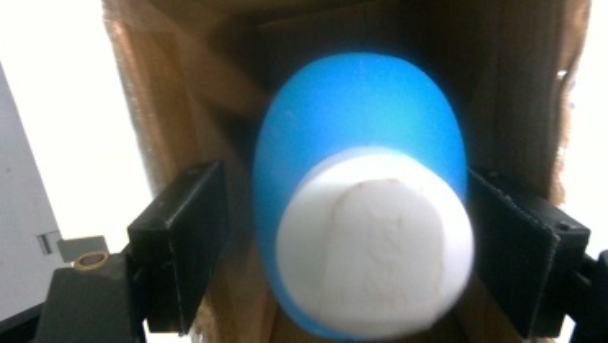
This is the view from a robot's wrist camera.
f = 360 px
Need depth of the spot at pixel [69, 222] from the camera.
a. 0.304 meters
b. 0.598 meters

a.

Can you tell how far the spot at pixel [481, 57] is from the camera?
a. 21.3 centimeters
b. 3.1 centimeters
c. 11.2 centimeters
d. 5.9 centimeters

c.

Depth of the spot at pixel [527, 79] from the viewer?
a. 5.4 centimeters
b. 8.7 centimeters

b.

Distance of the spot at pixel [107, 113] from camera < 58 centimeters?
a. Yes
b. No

a.

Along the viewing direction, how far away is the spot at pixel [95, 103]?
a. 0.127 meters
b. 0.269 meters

b.

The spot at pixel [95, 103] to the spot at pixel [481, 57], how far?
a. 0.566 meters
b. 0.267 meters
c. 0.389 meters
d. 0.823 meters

b.

